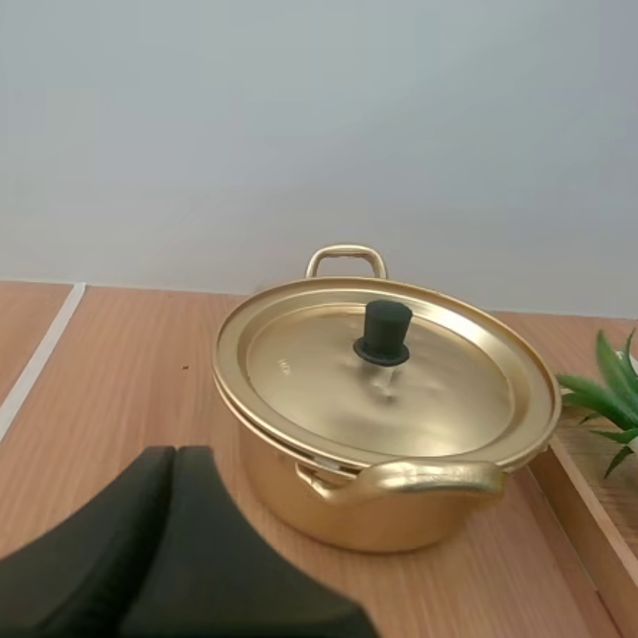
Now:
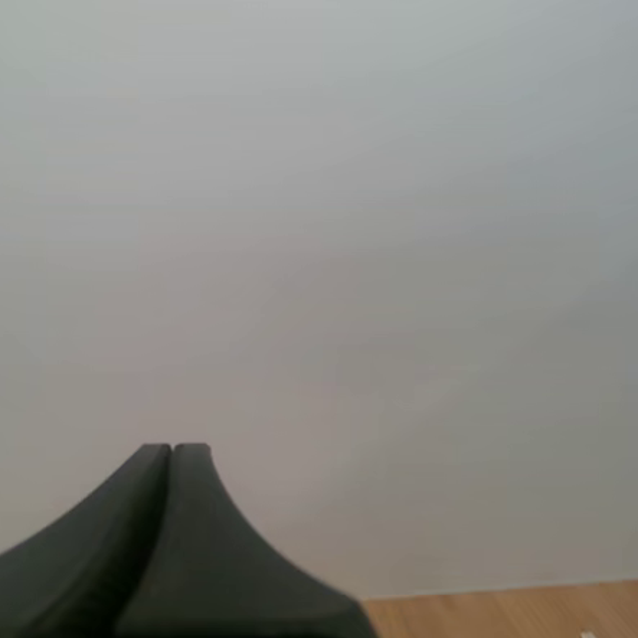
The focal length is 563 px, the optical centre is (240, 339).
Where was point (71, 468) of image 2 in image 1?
[42, 54]
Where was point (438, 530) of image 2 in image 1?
[476, 220]
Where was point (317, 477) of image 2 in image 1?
[347, 115]
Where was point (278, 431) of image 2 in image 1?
[310, 32]
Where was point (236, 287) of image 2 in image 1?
out of view
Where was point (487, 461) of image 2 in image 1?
[558, 125]
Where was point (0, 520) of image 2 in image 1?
out of view
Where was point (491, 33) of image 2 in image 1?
out of view
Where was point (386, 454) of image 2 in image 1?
[438, 93]
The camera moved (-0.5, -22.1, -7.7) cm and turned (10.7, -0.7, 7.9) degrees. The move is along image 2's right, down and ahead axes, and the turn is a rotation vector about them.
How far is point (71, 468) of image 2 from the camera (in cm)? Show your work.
Match in image 1: (42, 54)
Lens distortion: small
Without the rotation = (42, 54) rotated by (-10.7, 0.7, -7.9) degrees = (35, 203)
Parallax in y = 203 − 468 = -265 px
Pixels from centre = 203 − 339 = -136 px
Depth = (focal length × move down − pixels from centre × move ahead) ÷ parallax = (563 × (-22.1) − (-136) × (-7.7)) ÷ (-265) = (-12442.3 − 1047.2) ÷ (-265) = -13489.5 ÷ (-265) = 50.9 cm
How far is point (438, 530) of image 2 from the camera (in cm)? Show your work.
Match in image 1: (476, 220)
Lens distortion: small
Without the rotation = (476, 220) rotated by (-10.7, 0.7, -7.9) degrees = (467, 295)
Parallax in y = 295 − 530 = -235 px
Pixels from centre = 295 − 339 = -44 px
Depth = (focal length × move down − pixels from centre × move ahead) ÷ parallax = (563 × (-22.1) − (-44) × (-7.7)) ÷ (-235) = (-12442.3 − 338.8) ÷ (-235) = -12781.1 ÷ (-235) = 54.4 cm
